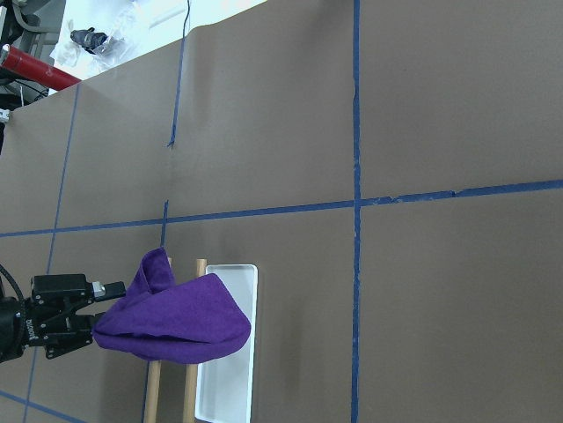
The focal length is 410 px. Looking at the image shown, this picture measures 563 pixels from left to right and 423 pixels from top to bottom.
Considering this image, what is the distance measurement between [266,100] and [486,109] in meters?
0.36

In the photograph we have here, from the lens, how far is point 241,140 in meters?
0.73

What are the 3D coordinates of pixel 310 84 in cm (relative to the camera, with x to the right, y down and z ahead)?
(4.7, -20.7, 66.8)

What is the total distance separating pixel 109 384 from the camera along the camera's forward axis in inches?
31.36

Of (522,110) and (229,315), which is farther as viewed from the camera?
(229,315)

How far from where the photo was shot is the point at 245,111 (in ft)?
2.42

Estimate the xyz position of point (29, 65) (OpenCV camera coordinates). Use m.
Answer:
(-0.719, -0.410, 1.151)

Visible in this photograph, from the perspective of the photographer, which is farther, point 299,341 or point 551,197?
point 299,341

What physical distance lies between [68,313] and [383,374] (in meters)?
0.41

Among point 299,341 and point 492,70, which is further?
point 299,341

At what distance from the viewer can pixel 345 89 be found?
630 mm

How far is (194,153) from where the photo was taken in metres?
0.79

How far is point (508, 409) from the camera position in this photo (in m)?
0.43

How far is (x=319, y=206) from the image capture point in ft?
2.01

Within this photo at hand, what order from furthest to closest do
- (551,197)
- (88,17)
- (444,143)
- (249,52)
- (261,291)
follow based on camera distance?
(88,17) > (249,52) > (261,291) > (444,143) > (551,197)

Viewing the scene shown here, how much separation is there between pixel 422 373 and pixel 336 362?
11.4cm

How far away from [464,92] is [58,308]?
23.62 inches

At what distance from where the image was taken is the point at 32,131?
1.20 metres

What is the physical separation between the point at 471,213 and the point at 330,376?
0.28 metres

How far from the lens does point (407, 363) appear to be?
19.70 inches

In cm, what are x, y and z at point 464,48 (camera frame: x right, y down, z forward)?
(24.1, -21.5, 53.9)

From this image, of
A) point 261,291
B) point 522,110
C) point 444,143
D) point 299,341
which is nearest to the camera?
point 522,110

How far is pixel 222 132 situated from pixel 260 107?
0.09m
